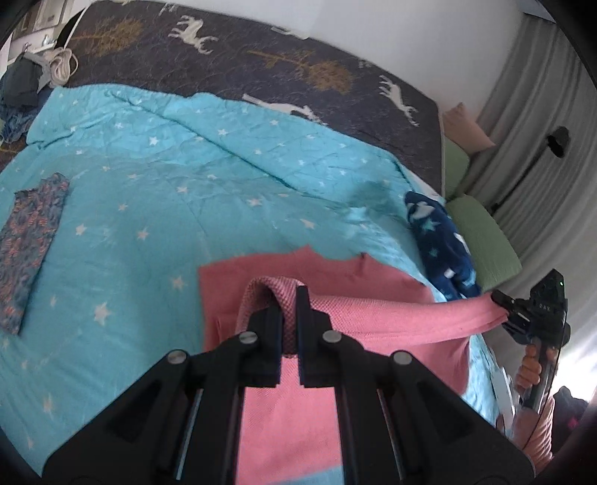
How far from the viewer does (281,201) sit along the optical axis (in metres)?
0.415

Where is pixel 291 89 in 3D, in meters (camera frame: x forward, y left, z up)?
(0.697, -0.008, 0.520)

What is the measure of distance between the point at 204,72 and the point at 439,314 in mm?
888

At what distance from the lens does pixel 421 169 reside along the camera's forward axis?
0.873 m

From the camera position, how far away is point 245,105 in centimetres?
59.0

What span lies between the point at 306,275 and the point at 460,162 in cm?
130.6

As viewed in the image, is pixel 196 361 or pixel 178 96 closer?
pixel 196 361

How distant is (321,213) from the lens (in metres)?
0.427

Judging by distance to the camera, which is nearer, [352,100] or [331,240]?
[331,240]

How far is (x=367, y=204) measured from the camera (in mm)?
691

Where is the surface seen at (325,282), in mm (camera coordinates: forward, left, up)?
(305, -49, -62)

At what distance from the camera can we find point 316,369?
68 millimetres

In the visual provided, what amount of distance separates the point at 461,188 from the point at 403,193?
32.21 inches

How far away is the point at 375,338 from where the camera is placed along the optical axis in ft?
0.477

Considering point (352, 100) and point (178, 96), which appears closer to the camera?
point (178, 96)

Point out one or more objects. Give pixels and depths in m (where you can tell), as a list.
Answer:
- dark deer-print bedspread (262, 63): 0.674 m
- pink knit garment (336, 298)
- folded floral cloth (29, 247)
- turquoise star quilt (168, 178): 0.354 m
- grey curtain (541, 112)

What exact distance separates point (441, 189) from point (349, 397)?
45.21 inches

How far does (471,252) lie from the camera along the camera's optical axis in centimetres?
80.7
